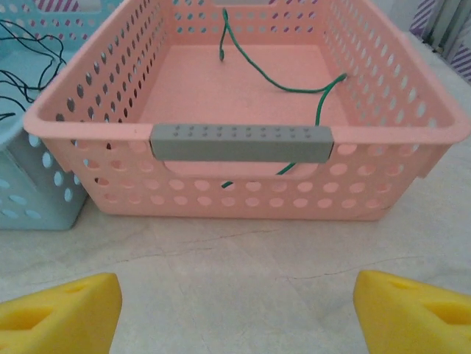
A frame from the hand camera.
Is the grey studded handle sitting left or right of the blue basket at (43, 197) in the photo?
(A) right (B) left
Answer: A
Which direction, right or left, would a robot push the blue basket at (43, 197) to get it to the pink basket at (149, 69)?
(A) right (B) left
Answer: A
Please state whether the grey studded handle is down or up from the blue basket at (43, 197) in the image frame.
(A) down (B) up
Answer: B
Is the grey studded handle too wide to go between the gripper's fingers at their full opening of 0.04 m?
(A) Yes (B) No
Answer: B
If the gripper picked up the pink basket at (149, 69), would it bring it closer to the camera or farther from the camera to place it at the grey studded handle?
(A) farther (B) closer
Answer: B
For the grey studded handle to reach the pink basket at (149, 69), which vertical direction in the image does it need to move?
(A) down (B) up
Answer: B
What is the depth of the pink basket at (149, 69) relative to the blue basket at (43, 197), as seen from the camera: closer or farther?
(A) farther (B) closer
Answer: A
